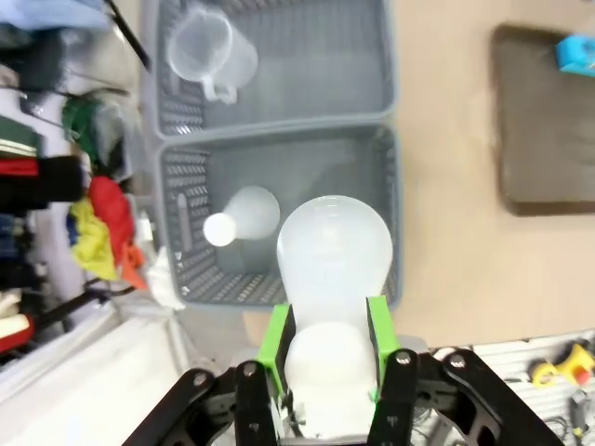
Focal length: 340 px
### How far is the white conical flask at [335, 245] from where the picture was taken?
Approximately 18.9 cm.

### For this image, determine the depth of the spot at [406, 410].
It's roughly 8.0 cm from the lens.

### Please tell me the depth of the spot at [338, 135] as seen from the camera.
Maybe 44.7 cm.

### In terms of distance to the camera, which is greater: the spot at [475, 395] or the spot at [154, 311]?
The spot at [154, 311] is further.

